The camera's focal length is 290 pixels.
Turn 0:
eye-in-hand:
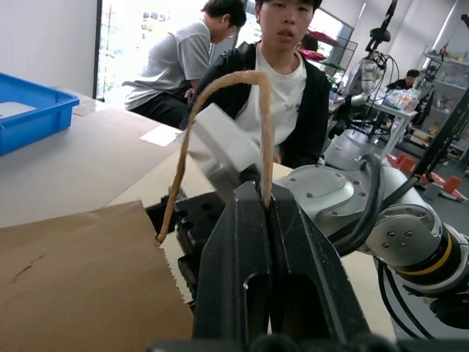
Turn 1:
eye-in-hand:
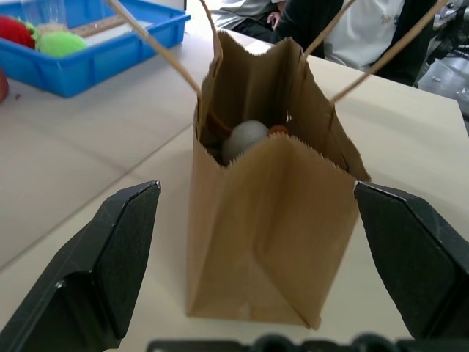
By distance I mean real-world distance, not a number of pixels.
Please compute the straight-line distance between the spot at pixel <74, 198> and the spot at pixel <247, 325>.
20.7cm or so.

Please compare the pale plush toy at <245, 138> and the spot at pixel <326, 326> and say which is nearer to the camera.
The spot at pixel <326, 326> is nearer the lens.

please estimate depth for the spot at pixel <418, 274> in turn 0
About 24.1cm.

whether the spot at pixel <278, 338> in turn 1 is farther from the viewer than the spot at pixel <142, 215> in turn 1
No.

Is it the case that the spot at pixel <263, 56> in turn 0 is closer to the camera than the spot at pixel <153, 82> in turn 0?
Yes.

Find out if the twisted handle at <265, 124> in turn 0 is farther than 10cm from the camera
No.

